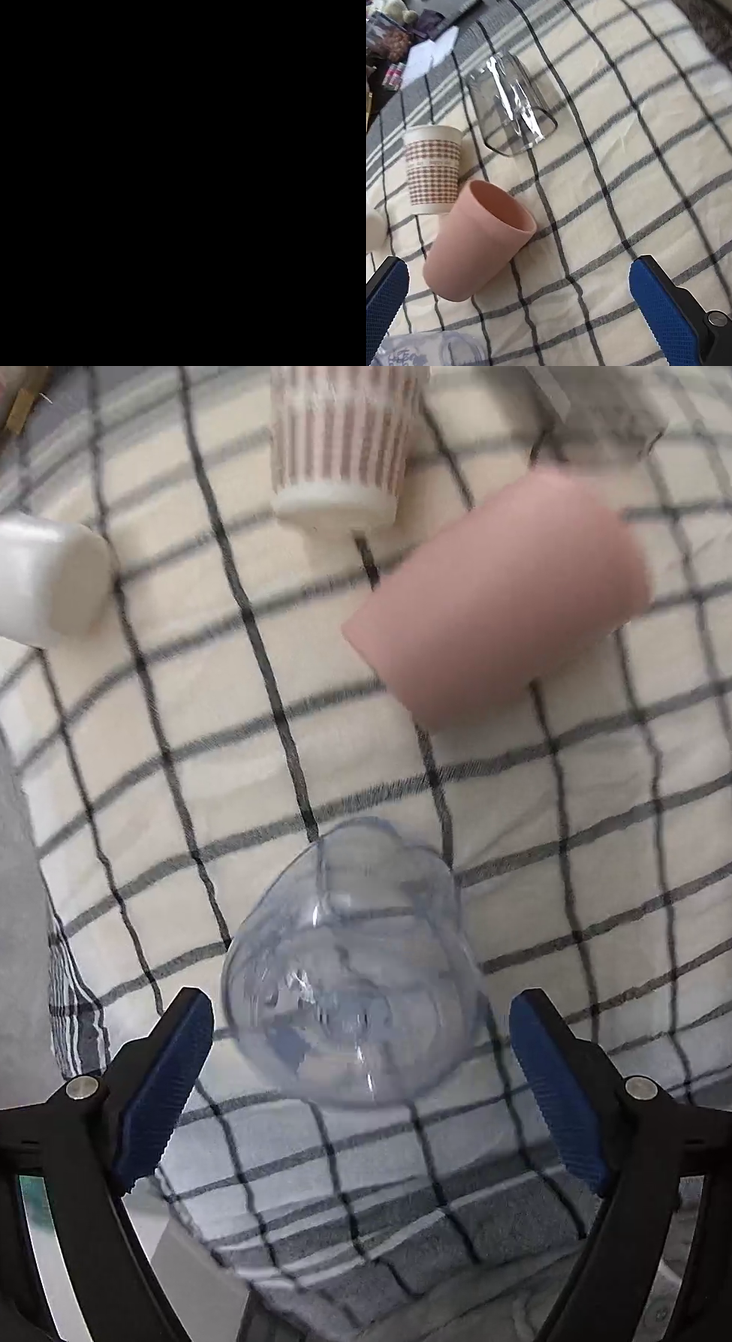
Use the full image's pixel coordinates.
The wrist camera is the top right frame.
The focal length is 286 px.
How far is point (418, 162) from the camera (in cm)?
28.9
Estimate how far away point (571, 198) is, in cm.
25.8
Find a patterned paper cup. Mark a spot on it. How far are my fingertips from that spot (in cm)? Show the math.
Where the fingertips would meet: at (520, 259), depth ≈ 12.9 cm
Patterned paper cup: at (434, 167), depth ≈ 28.9 cm
Ahead = object depth - fingertip depth = 28.9 - 12.9 = 16.0 cm
Right of the fingertips ≈ -8.9 cm
Down from the fingertips ≈ -5.0 cm
Distance = sqrt(ahead^2 + right^2 + down^2) = sqrt(16.0^2 + (-8.9)^2 + (-5.0)^2) = 19.0 cm
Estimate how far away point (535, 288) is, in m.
0.252
